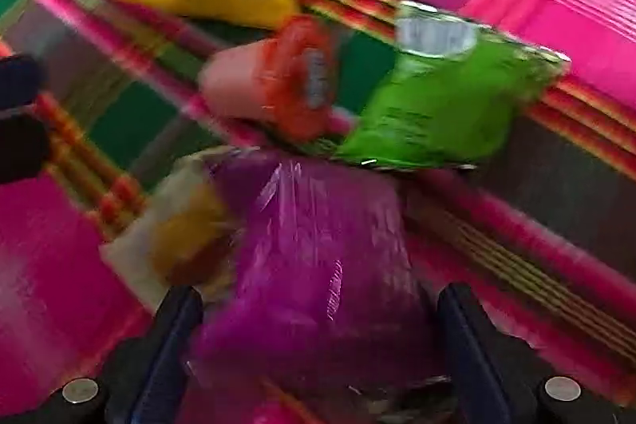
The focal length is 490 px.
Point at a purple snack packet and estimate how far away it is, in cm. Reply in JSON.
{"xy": [324, 307], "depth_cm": 9.9}
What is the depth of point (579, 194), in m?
0.159
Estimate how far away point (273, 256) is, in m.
0.102
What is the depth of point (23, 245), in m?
0.190
